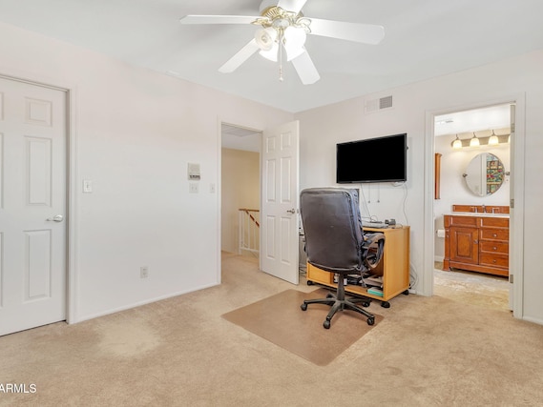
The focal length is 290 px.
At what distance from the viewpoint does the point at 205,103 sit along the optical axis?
11.0 ft

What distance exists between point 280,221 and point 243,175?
3439 millimetres

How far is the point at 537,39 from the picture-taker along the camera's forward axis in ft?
7.58

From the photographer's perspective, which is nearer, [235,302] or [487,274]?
[235,302]

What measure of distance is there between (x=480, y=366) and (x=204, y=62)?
3225 mm

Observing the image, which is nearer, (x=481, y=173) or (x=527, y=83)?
(x=527, y=83)

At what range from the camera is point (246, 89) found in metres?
3.43

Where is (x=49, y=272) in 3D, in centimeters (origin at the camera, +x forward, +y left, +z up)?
(240, 185, -57)

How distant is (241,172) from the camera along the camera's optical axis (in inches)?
274

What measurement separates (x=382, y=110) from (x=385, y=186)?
0.92m

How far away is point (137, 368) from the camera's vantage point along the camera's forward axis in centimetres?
180

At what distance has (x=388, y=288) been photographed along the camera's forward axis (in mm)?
2871

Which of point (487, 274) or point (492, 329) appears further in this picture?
point (487, 274)

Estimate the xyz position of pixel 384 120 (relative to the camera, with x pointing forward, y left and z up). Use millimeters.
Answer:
(3450, -1353, 999)

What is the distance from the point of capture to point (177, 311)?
2700 mm

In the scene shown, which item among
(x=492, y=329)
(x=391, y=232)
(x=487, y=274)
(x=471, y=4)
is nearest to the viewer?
(x=471, y=4)

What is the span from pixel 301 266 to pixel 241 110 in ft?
7.65

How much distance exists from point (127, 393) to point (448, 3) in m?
3.03

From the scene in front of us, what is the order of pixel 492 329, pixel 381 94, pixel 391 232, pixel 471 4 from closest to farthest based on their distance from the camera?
pixel 471 4
pixel 492 329
pixel 391 232
pixel 381 94

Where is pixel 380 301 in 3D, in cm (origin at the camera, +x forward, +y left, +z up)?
(291, -110, -100)

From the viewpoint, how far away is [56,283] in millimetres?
2431

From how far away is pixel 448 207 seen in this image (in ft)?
16.1

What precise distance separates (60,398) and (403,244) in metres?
3.05
